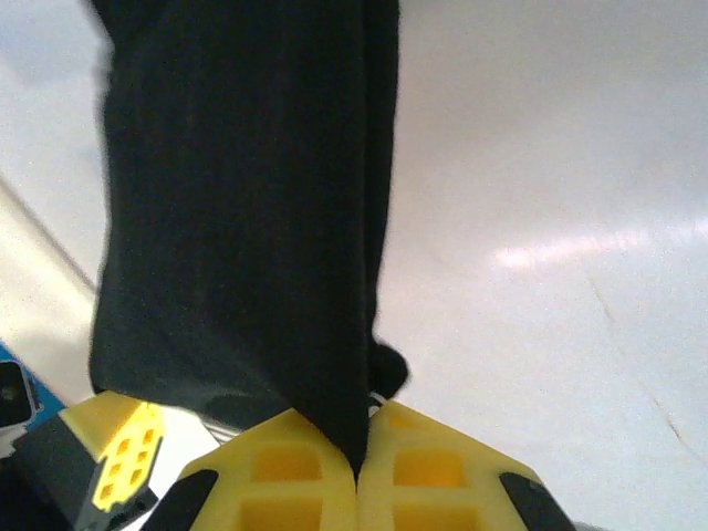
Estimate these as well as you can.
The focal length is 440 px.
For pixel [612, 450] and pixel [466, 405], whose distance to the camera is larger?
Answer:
pixel [466, 405]
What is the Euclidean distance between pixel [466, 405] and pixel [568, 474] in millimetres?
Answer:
77 millimetres
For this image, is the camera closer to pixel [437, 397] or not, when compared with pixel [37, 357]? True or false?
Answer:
true
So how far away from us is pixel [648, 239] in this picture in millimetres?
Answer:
165 millimetres
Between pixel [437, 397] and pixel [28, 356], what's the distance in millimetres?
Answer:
614 millimetres
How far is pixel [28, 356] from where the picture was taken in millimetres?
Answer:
622 millimetres
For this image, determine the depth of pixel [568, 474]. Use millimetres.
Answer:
283 millimetres
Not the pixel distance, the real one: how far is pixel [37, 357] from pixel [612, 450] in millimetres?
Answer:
721 millimetres
